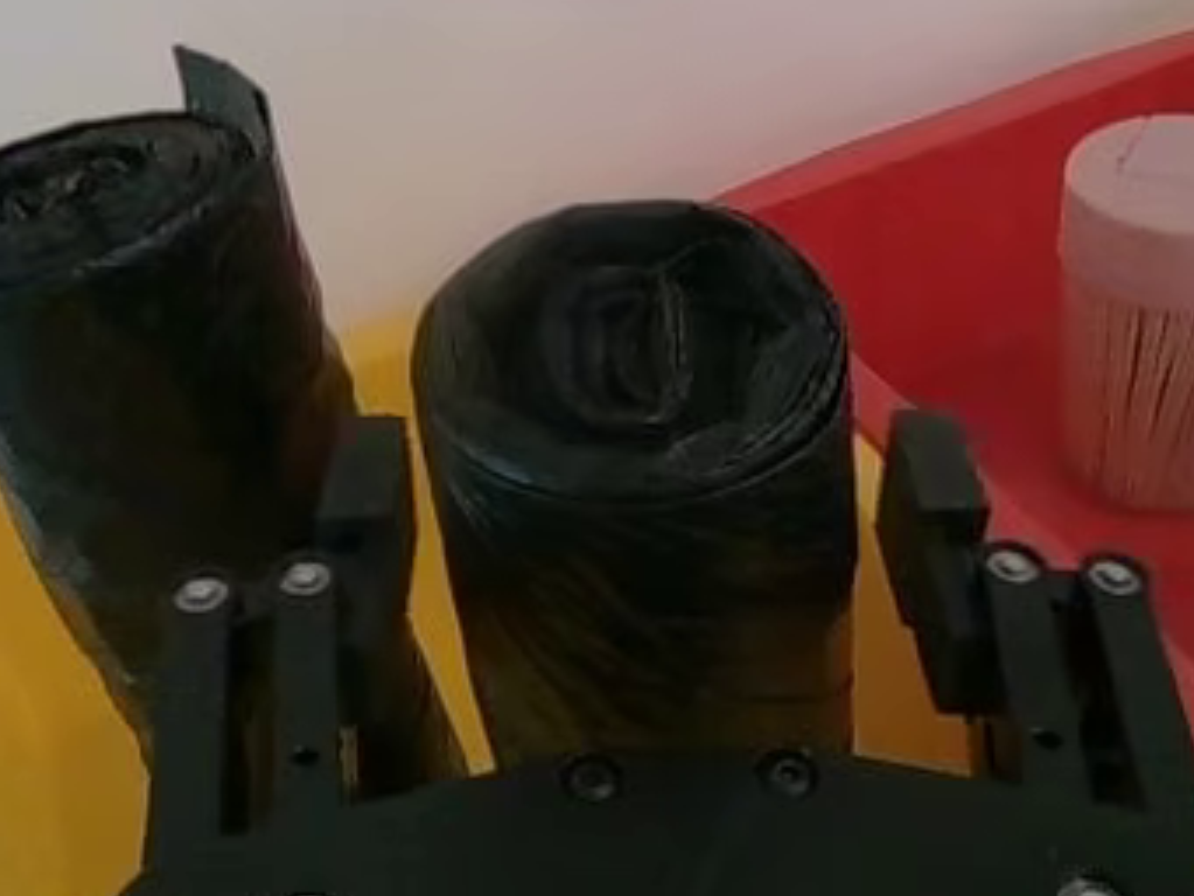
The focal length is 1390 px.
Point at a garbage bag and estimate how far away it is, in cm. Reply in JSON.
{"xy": [639, 411], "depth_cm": 14.2}
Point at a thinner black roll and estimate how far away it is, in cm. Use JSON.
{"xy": [117, 316], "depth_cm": 15.2}
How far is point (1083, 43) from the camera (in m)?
0.446
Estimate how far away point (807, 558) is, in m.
0.147
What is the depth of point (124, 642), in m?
0.182
